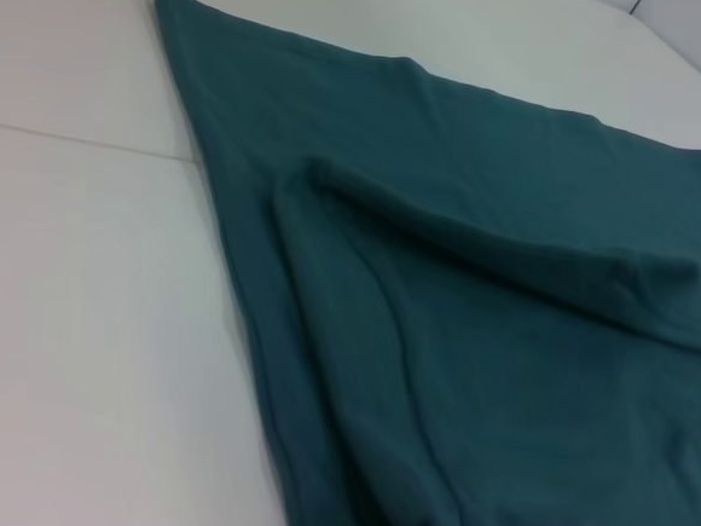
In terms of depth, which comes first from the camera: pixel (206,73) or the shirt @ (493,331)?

shirt @ (493,331)

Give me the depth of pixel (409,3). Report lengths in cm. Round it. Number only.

66

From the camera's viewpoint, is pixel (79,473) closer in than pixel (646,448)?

yes

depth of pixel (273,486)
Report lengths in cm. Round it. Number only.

22

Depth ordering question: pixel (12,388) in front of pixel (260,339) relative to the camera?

yes

